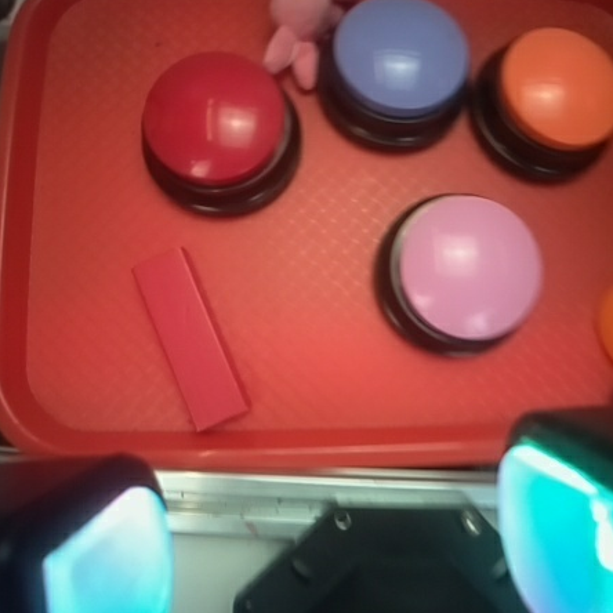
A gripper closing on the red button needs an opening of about 7.7 cm.
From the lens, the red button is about 22.9 cm away.
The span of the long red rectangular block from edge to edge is 3.1 cm.
